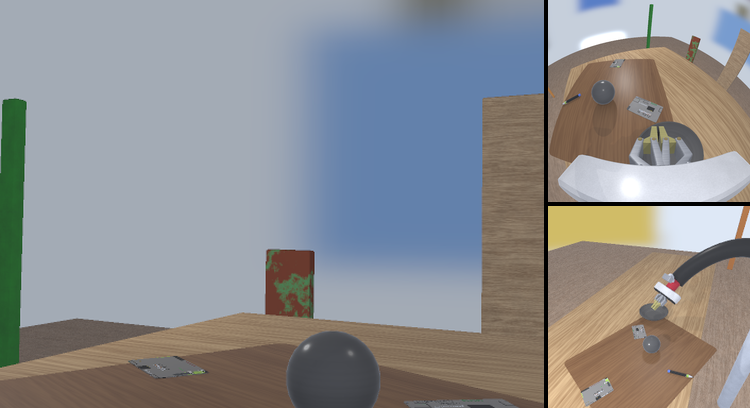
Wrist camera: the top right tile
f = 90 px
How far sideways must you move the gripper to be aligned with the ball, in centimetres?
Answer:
12.3 to the left
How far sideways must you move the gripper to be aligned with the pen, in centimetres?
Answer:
27.6 to the left
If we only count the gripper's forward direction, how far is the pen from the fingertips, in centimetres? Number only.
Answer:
10.4
